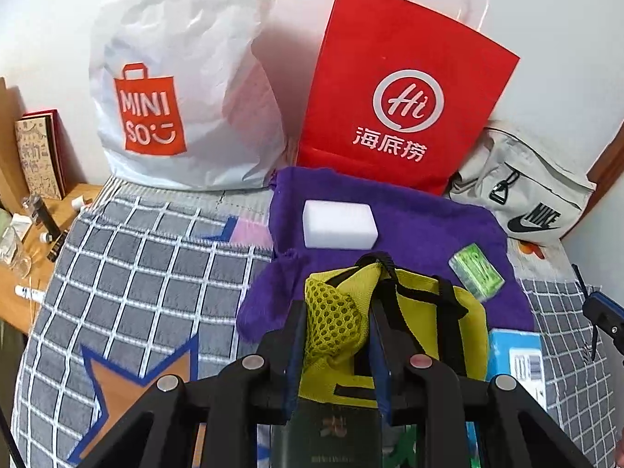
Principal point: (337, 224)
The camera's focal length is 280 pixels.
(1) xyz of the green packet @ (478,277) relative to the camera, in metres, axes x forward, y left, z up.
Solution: (0.336, -0.189, -0.053)
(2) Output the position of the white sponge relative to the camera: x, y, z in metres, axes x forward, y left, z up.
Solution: (0.310, 0.002, 0.012)
